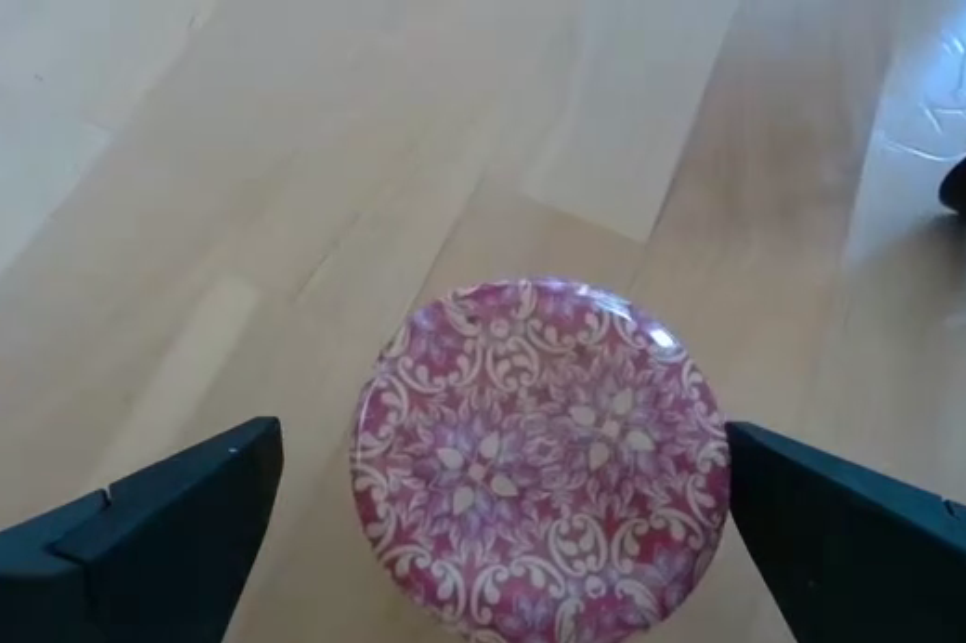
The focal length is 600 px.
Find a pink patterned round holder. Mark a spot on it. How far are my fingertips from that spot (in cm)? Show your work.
Where the fingertips would meet: pixel (498, 445), depth ≈ 11.0 cm
Pink patterned round holder: pixel (541, 452), depth ≈ 10.1 cm
Ahead = object depth - fingertip depth = 10.1 - 11.0 = -0.9 cm
Right of the fingertips ≈ 0.6 cm
Down from the fingertips ≈ 0.0 cm
Distance = √(ahead² + right² + down²) = √((-0.9)² + 0.6² + 0.0²) = 1.1 cm
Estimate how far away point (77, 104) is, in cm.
16.5
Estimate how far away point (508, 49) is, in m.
0.178
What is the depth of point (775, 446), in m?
0.092
